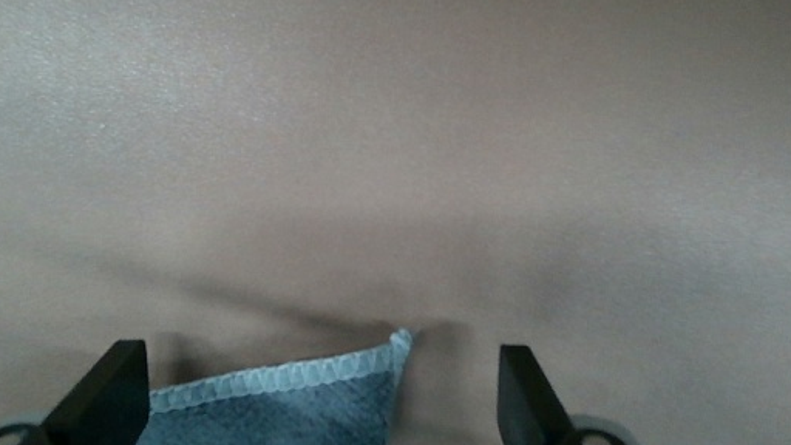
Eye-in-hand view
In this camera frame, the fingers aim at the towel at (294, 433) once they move down.
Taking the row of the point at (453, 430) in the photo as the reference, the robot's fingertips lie above it.
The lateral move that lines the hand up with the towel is 0.9 cm to the left.
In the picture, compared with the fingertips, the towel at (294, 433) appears lower.
